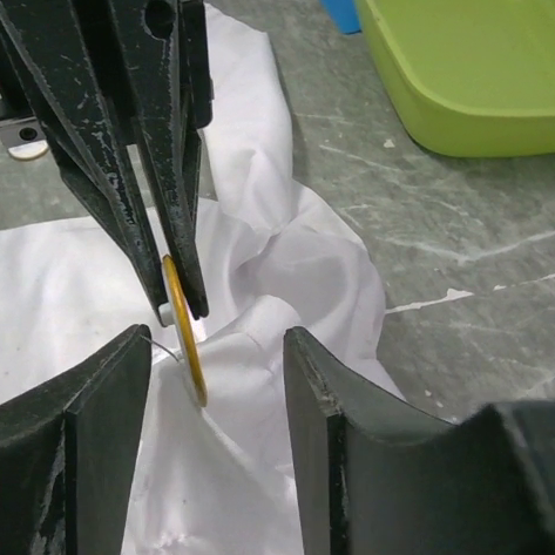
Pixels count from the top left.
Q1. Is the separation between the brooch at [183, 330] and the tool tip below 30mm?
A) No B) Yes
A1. B

